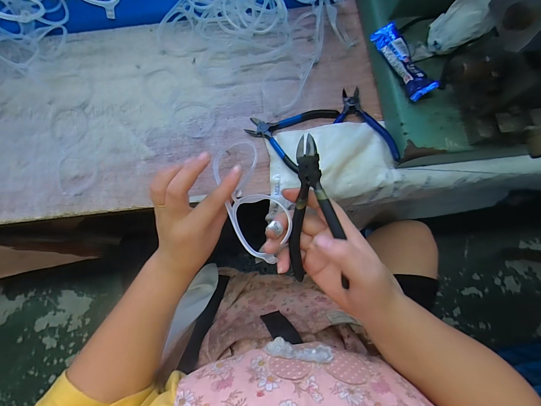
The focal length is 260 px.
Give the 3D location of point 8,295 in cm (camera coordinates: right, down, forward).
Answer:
(-102.0, 36.0, 102.3)

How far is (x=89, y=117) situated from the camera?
1.230 feet

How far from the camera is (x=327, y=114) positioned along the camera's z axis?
14.39 inches

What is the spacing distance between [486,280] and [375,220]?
2.469 ft

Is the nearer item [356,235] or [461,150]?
[356,235]

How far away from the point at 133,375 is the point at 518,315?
136.0cm

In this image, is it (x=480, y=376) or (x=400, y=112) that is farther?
(x=400, y=112)

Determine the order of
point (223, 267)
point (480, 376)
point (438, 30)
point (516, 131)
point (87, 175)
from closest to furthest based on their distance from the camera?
1. point (480, 376)
2. point (516, 131)
3. point (438, 30)
4. point (87, 175)
5. point (223, 267)

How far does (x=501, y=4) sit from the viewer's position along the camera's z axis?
226 millimetres

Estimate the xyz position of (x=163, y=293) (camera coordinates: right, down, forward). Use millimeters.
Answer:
(-114, 97, 281)

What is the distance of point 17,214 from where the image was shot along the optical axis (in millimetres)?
344

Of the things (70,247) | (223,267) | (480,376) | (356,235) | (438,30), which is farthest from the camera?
(70,247)

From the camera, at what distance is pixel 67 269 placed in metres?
1.121

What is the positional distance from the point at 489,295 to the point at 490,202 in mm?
570

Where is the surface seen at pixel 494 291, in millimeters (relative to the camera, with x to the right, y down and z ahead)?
(880, 348, 1030)

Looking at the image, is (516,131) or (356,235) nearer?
(356,235)

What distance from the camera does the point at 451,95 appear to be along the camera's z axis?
0.323 metres

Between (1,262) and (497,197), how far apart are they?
121.4 cm

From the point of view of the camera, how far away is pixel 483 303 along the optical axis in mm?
1023

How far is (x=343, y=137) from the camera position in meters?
0.349

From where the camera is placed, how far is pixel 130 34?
41.1 cm

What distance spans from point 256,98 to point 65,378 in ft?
1.298

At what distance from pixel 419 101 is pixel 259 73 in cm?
22.1
